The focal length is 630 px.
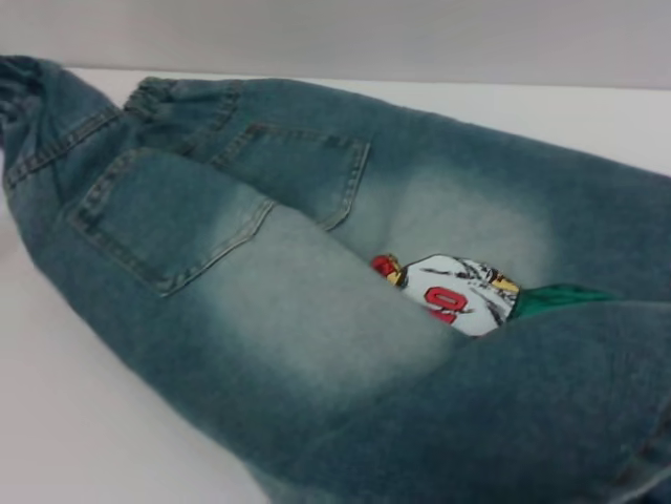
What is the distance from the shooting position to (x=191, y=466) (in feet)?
0.926

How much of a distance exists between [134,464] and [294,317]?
100 millimetres

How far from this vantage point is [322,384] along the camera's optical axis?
259 millimetres

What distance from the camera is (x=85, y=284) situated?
1.181ft

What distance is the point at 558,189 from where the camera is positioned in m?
0.320

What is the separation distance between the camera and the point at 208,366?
0.289 metres

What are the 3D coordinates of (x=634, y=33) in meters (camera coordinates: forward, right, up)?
(0.344, 0.157, 0.118)

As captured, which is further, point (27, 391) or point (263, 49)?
point (263, 49)

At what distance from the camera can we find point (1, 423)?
1.111 feet

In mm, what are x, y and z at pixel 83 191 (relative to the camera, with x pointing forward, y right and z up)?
(395, -160, 38)

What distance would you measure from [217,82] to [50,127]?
138mm

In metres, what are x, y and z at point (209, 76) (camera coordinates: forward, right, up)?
(0.554, -0.116, 0.154)

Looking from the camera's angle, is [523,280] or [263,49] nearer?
[523,280]

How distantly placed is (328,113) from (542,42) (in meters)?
0.142

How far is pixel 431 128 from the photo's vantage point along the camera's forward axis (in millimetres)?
384

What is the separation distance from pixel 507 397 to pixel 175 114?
1.224ft

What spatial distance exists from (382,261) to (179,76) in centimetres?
34.0

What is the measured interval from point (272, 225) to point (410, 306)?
87 mm

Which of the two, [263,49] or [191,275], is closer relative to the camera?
[191,275]

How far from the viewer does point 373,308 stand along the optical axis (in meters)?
0.277

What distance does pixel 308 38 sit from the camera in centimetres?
46.2
